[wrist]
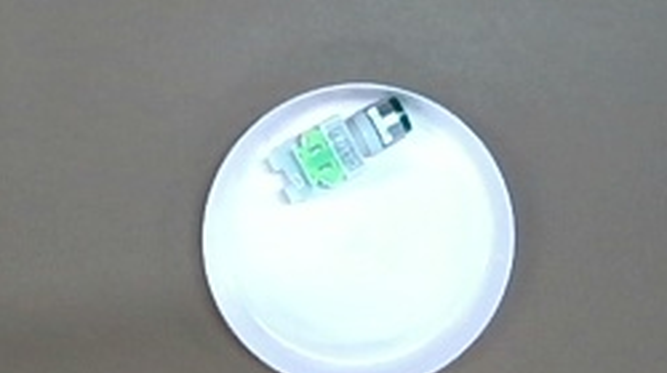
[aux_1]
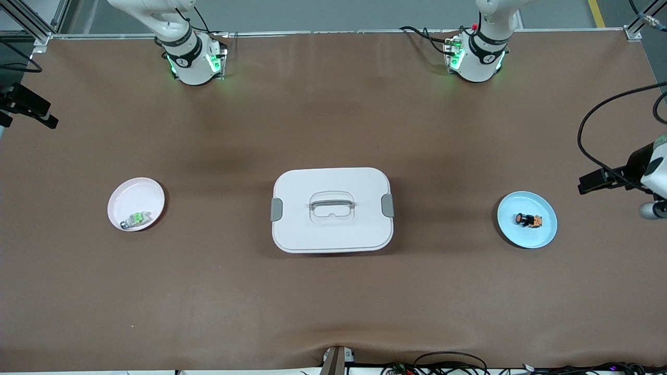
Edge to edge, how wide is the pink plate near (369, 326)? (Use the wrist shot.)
18.7 cm

